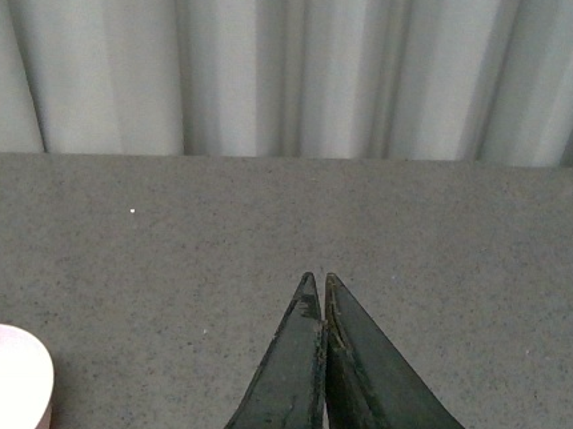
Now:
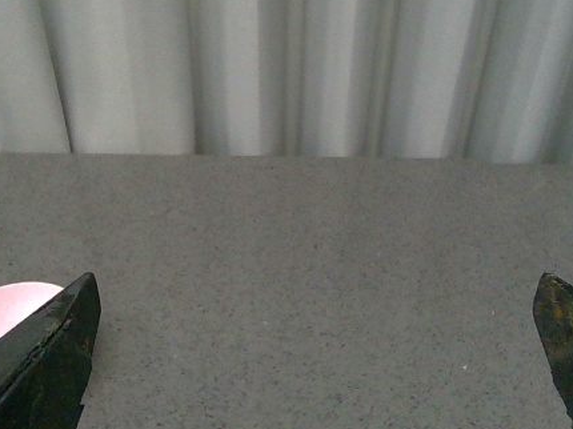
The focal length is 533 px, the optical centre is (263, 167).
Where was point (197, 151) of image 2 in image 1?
[186, 150]
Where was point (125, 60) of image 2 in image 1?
[104, 50]
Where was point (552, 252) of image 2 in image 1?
out of view
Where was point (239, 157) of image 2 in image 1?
[232, 159]
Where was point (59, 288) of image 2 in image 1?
[22, 331]
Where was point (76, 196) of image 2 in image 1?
[49, 205]
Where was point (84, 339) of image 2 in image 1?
on the gripper
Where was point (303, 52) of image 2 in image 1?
[305, 42]
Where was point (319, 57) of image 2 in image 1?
[323, 48]
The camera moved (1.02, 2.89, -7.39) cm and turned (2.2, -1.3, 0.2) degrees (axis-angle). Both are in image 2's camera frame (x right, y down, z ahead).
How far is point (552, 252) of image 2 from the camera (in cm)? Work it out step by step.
Same point in image 1: out of view, so can't triangulate
Depth ≈ 56.0 cm
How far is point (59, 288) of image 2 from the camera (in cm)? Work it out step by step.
Same point in image 1: (22, 331)
Lens distortion: small
With the camera's turn undone = (22, 331) rotated by (-2.2, 1.3, -0.2) degrees = (34, 353)
Disparity in y = 353 - 288 = 65 px
Pixels from centre = 353 - 167 = 186 px
Depth = (focal length × move down - pixels from centre × move ahead) / disparity = (533 × 2.89 - 186 × (-7.39)) / 65 = (1540.37 - (-1374.54)) / 65 = 2914.91 / 65 = 44.8 cm
